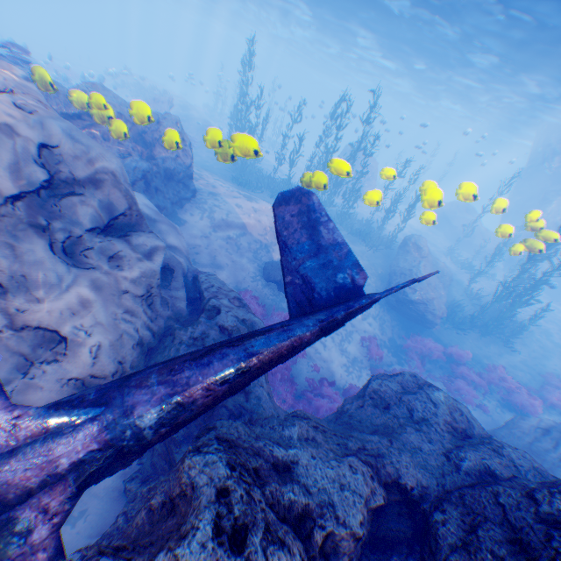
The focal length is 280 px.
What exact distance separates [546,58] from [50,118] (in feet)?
78.2

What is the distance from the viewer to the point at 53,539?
2.95 m

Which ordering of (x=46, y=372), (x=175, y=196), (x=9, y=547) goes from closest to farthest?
1. (x=9, y=547)
2. (x=46, y=372)
3. (x=175, y=196)

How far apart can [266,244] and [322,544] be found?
38.1 ft

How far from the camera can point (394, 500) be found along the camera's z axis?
3715mm

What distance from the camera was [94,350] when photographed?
4.65m

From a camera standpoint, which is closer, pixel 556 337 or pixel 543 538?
pixel 543 538

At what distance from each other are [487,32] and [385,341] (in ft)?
59.8

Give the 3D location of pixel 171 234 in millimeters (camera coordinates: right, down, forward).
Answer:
(-3334, -1406, 8570)

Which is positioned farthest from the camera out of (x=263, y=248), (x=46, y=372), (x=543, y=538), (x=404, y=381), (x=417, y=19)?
(x=417, y=19)

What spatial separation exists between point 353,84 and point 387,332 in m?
55.9

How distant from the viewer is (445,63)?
75.2ft

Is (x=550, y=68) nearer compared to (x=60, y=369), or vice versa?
(x=60, y=369)

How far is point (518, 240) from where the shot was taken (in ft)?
83.5

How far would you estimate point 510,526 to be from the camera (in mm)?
2746

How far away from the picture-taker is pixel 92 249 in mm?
5211

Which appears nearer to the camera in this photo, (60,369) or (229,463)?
(229,463)

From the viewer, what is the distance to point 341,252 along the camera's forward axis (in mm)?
5250

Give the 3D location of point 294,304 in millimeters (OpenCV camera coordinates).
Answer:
(251, 418, 4867)

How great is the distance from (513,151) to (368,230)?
160 feet

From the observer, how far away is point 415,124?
72125 millimetres

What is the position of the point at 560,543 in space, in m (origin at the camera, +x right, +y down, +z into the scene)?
(2.35, 2.21, 2.35)

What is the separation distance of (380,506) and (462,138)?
75777 millimetres
